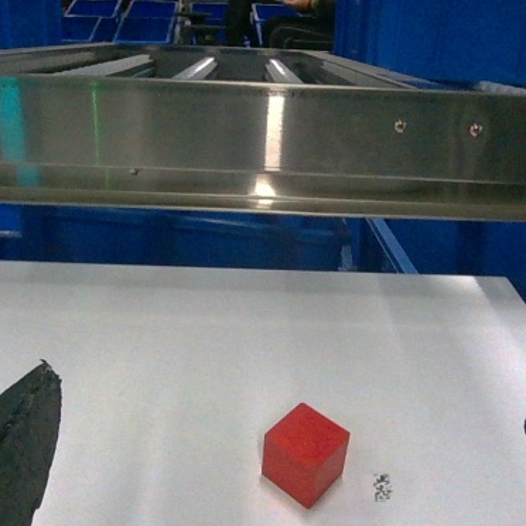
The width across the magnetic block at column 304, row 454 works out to 50 mm.
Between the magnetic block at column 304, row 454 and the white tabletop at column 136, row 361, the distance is 166 mm.
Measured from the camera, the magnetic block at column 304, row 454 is 308 mm away.
